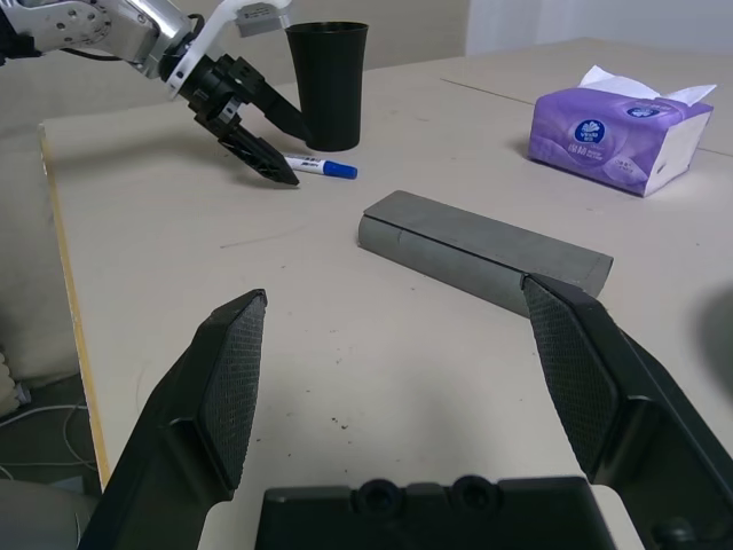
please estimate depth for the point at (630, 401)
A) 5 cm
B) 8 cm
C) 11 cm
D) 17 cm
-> B)
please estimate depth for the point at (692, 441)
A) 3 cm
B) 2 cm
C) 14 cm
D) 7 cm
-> D)
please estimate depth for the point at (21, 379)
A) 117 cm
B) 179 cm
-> A)
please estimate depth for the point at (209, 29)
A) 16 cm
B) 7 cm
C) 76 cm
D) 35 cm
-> D)
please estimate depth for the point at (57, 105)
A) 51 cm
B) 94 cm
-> B)
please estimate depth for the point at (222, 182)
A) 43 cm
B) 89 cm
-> A)
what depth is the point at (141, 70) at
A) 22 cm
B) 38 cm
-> B)
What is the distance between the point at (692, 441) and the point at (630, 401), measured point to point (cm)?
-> 1 cm.
